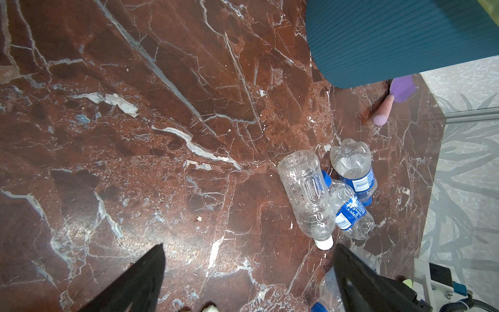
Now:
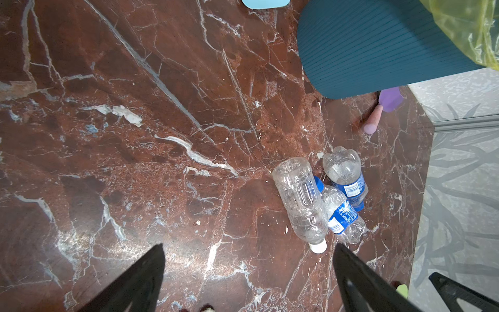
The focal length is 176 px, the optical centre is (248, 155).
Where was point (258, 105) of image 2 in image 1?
[263, 94]
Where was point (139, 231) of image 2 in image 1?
[137, 228]
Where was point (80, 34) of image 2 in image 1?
[66, 13]
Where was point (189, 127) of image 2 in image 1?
[188, 118]
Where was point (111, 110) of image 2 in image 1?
[103, 98]
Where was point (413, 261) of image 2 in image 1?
[419, 256]
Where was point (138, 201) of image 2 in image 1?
[135, 196]
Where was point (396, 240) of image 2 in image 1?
[403, 235]
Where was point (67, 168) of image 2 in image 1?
[57, 161]
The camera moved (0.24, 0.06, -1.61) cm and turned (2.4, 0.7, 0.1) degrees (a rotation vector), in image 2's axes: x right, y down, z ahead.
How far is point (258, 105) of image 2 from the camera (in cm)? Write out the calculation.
Match in image 1: (263, 94)
Lens distortion: small
With the camera's turn undone = (263, 94) rotated by (-2.4, -0.7, -0.1) degrees = (261, 102)
Disparity in x = 261 - 258 = 3 px, too small to triangulate
Depth ≈ 29.4 cm
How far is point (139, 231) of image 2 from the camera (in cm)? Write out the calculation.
Match in image 1: (137, 228)
Lens distortion: small
With the camera's turn undone = (137, 228) rotated by (-2.4, -0.7, -0.1) degrees = (132, 238)
Disparity in x = 132 - 139 = -7 px, too small to triangulate
Depth ≈ 21.3 cm
